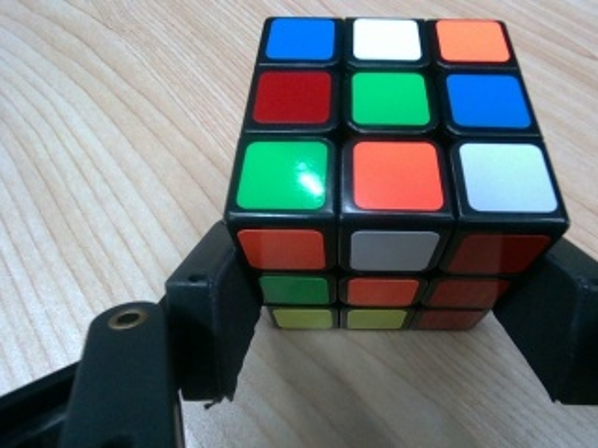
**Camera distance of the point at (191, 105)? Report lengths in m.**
Roughly 0.164 meters.

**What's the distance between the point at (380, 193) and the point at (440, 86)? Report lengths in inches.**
I'd say 1.0 inches.

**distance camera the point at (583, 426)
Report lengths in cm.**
It's about 9.2 centimeters away.

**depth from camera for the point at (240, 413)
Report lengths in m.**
0.103 meters.

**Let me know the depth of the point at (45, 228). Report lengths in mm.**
138 millimeters from the camera.

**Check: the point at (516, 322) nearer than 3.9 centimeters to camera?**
nope

